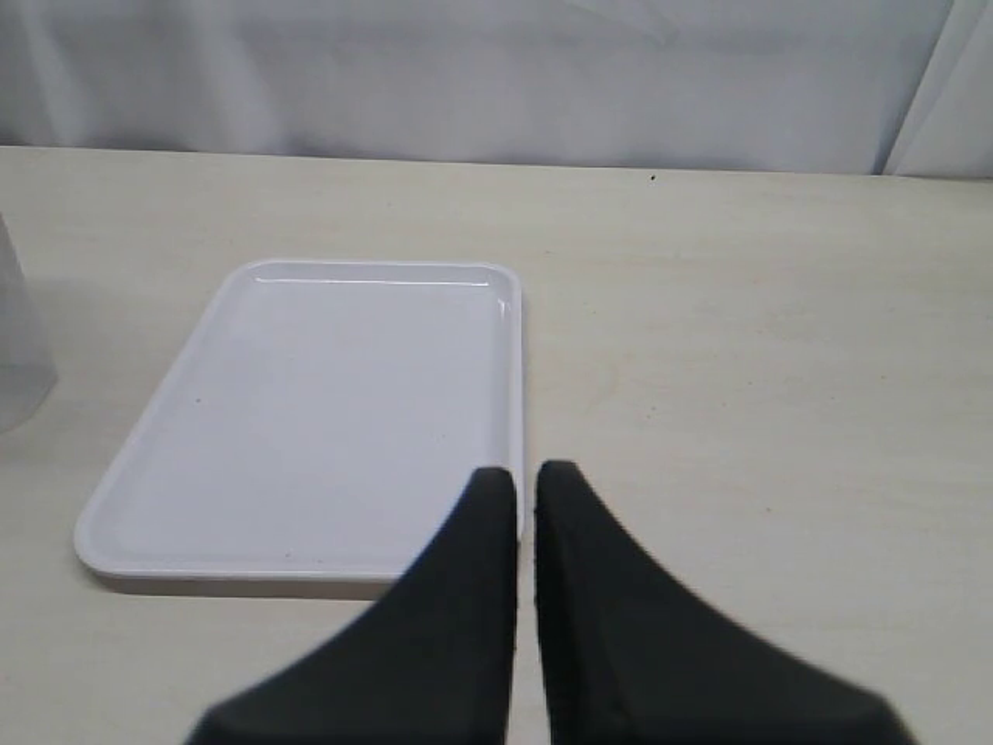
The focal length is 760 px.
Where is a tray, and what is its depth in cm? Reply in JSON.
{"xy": [318, 426], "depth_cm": 41.5}
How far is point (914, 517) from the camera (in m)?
0.376
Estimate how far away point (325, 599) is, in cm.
33.0
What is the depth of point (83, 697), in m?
0.290
